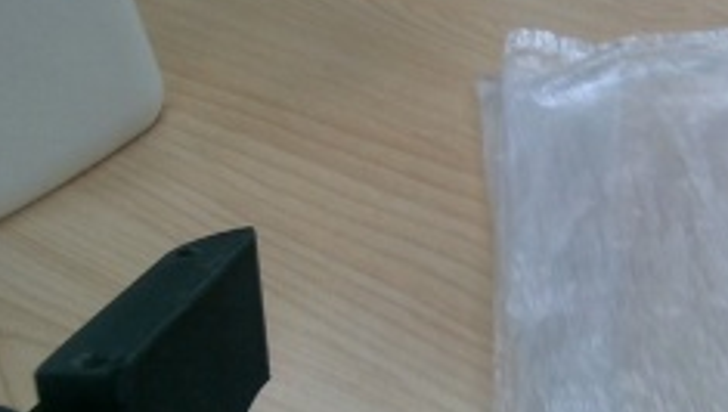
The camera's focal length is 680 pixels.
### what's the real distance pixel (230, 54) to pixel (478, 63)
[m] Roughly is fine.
0.12

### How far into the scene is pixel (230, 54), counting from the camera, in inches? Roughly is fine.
13

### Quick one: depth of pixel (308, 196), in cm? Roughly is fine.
25

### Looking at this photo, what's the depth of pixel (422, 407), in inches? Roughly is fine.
7

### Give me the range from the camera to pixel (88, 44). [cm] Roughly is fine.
26

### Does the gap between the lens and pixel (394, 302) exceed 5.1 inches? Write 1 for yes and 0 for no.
1

